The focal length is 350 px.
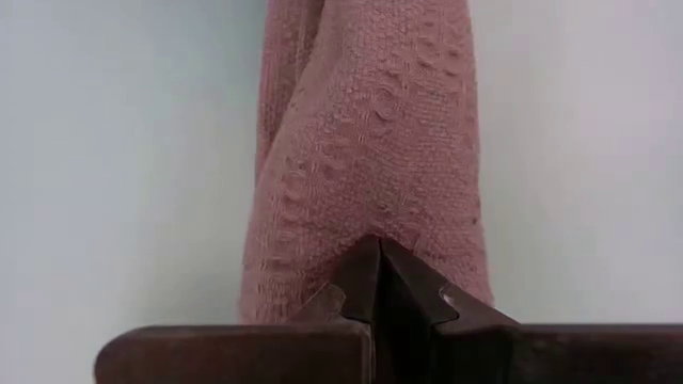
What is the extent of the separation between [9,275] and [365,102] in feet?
0.537

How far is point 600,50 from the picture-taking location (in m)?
0.172

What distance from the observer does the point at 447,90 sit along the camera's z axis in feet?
0.364

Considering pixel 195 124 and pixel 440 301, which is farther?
pixel 195 124

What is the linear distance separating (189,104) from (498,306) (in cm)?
16.9

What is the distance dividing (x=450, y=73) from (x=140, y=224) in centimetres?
13.9

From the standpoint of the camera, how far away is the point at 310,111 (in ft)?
0.345

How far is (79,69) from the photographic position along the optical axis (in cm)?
15.1

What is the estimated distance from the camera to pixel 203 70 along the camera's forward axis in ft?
0.511

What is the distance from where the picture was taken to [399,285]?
0.077m

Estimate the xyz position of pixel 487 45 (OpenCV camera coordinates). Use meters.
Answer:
(0.070, -0.074, 0.169)

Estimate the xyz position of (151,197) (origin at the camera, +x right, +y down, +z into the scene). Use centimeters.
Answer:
(-8.5, 0.1, 15.0)

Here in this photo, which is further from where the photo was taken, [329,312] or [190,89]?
[190,89]

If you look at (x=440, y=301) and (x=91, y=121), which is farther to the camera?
(x=91, y=121)

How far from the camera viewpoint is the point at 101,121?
0.151 metres

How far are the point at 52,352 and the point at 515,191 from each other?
21.5cm

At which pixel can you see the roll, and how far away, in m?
(367, 218), 0.104 m

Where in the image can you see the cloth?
[372, 139]

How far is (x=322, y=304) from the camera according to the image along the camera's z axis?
6.5 cm
